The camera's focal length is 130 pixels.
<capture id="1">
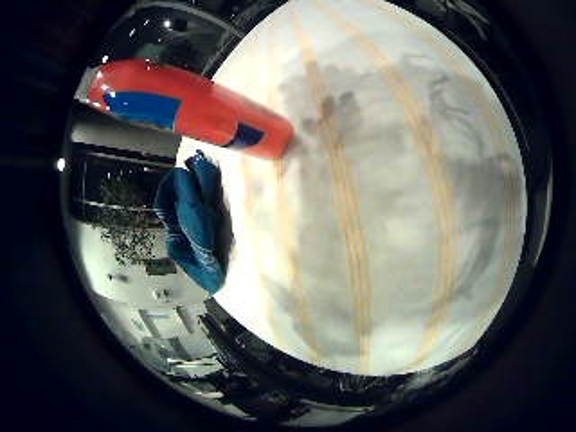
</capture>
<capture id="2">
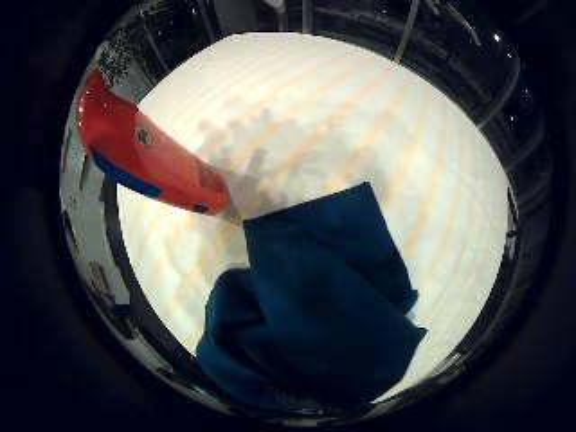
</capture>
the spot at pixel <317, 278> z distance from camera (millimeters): 88
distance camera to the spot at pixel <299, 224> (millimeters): 153
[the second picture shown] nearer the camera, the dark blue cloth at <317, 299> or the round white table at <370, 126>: dark blue cloth
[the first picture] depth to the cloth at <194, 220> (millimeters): 146
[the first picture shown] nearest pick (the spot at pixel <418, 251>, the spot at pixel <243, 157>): spot at pixel <418, 251>
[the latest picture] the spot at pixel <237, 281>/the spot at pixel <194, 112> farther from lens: spot at pixel <194, 112>
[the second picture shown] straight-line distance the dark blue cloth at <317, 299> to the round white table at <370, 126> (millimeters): 245
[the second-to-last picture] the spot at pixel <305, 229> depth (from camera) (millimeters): 117
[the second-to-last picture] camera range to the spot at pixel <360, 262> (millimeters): 87
